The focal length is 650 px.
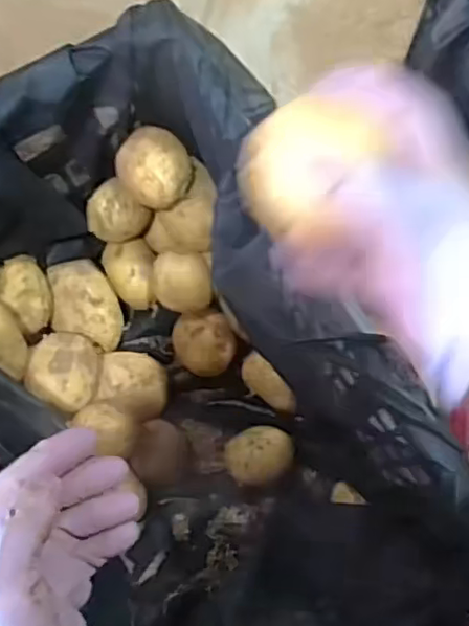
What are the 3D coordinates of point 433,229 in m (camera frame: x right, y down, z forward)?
(0.082, -0.032, 0.278)

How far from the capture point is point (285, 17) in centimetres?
85.7

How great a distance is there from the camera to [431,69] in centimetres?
54.6

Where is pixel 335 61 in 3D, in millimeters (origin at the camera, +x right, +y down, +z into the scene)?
(120, -289, 840)

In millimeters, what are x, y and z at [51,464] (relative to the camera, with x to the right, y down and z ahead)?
(-96, 81, 335)

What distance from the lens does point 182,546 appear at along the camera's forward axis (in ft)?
2.271

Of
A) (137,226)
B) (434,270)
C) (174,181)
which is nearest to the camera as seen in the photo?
(434,270)

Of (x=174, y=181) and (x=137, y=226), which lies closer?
(x=174, y=181)

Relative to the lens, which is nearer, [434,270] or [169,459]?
[434,270]

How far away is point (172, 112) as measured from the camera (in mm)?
604

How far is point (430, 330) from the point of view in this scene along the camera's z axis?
0.284m

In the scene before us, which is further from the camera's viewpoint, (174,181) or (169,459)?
(169,459)

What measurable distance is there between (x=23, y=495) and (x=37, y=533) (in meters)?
0.022

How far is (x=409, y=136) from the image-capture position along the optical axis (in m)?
0.319

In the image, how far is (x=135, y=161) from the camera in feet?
2.012

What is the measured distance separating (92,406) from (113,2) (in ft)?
1.622

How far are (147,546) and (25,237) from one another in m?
0.350

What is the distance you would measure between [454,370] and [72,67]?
0.398 m

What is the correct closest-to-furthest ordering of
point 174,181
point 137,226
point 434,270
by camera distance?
point 434,270
point 174,181
point 137,226

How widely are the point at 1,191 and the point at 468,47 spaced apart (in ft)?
1.272

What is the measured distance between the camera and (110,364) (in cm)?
69.6

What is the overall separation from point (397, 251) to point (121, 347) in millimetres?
503

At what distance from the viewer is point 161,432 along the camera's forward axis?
702 millimetres
